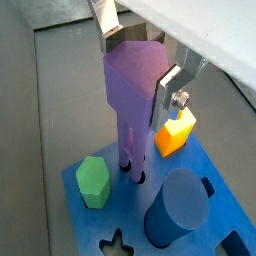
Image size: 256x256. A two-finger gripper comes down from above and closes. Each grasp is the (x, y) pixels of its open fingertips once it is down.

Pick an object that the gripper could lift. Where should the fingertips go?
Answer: [[73, 197], [115, 175]]

